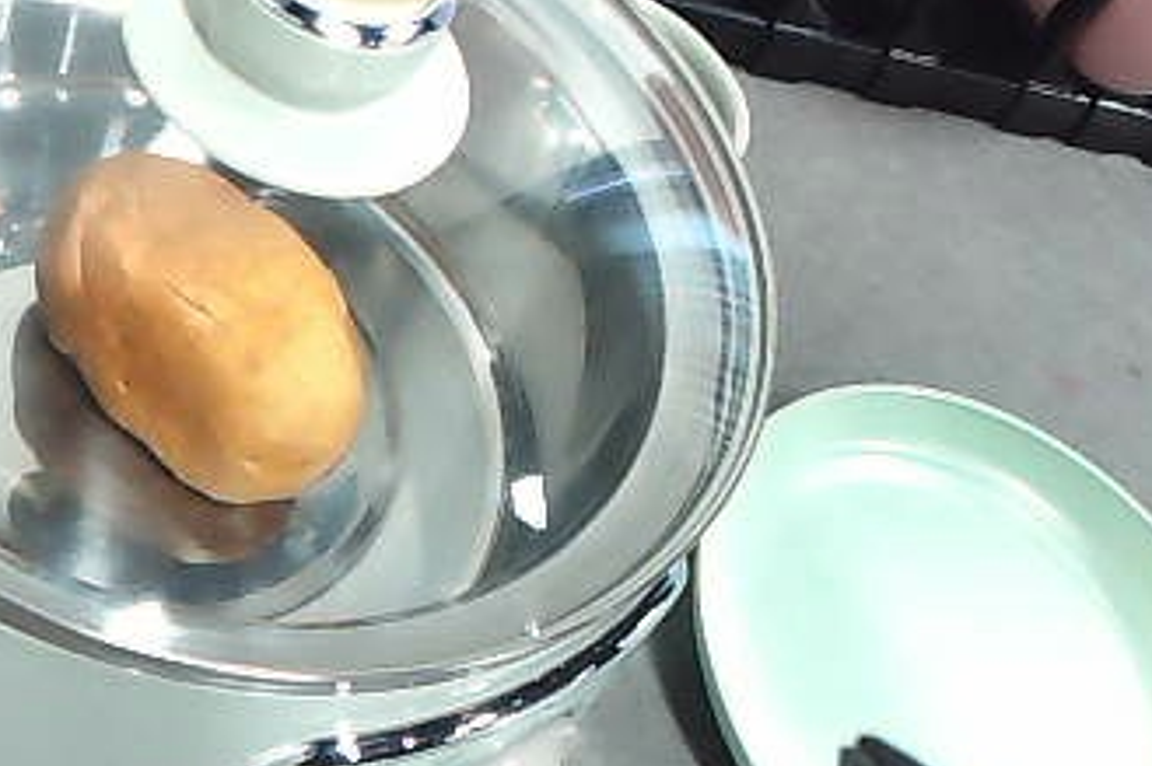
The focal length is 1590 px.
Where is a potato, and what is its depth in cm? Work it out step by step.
Position in the image: (197, 313)
Endpoints: (71, 192), (339, 459)
Size in the image = √((339 - 71)² + (459 - 192)²) = 378 px
Real size ≈ 8.9 cm
Depth = focal length · real size / size in the image = 1590 · 8.9 / 378 = 37.4 cm
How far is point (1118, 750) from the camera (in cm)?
51.2
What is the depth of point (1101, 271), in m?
0.645
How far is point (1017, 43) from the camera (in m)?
0.669
